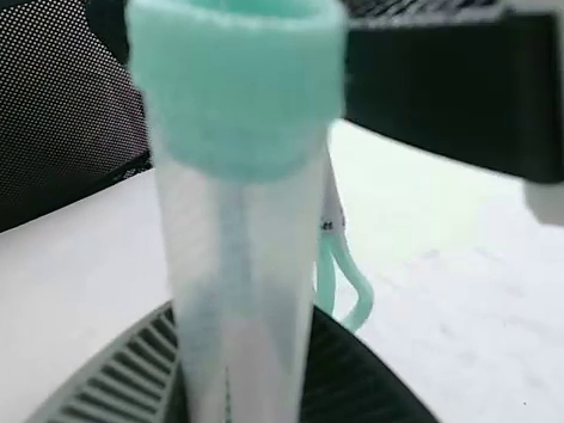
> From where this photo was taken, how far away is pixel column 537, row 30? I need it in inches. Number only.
2.4
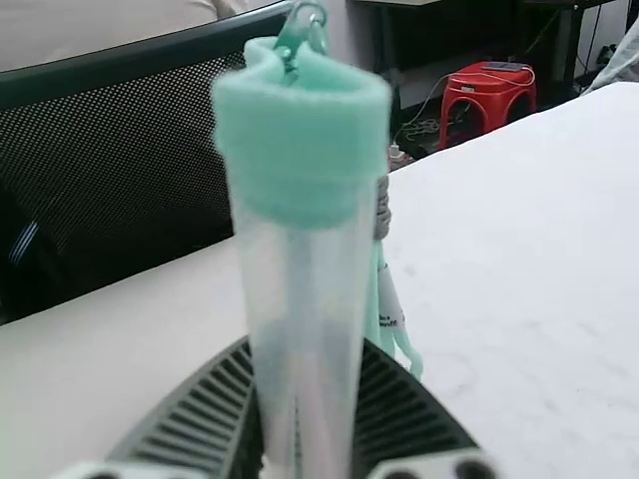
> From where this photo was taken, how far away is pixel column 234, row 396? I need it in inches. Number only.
5.2
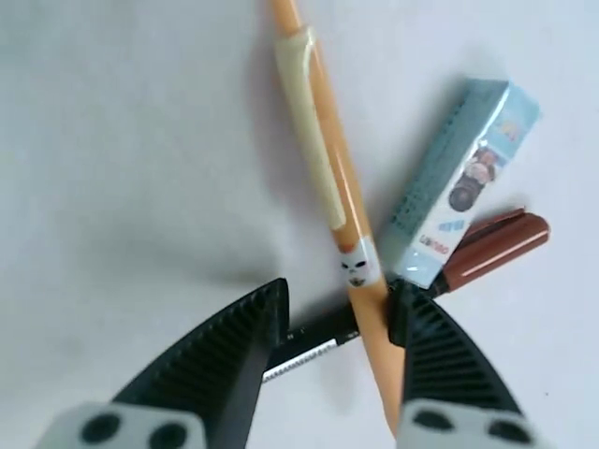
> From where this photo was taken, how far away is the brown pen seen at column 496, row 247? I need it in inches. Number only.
6.2
